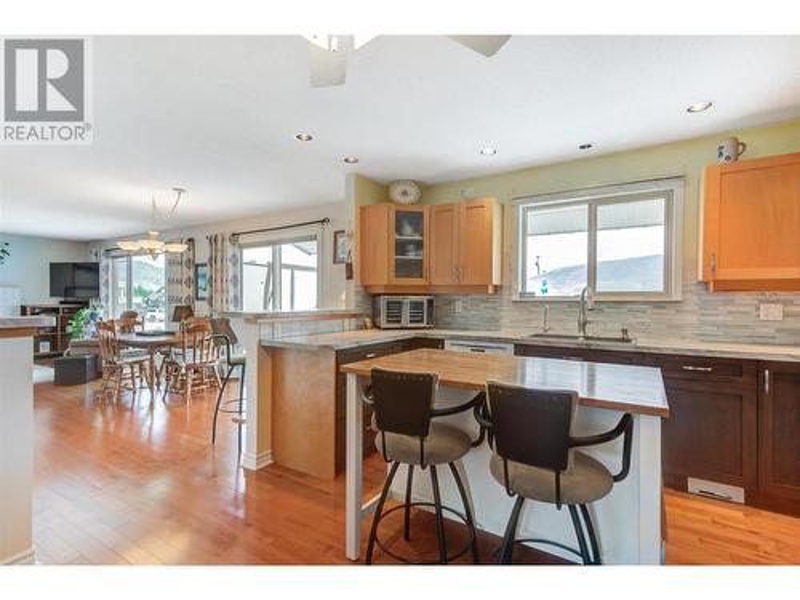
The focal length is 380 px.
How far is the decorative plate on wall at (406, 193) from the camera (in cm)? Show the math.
Endpoints: (387, 192), (421, 192)
Actual span ≈ 34.9 cm
Span in pixels = 421 − 387 = 34 px
Depth = focal length × actual span / span in pixels = 380 × 34.9 / 34 = 390.1 cm
